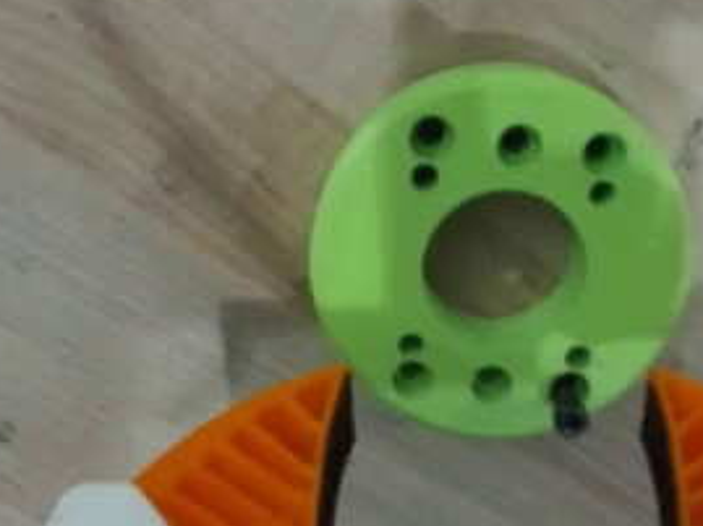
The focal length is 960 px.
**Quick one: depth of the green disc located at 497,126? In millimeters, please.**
203 mm

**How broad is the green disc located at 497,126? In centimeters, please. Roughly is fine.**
8 cm

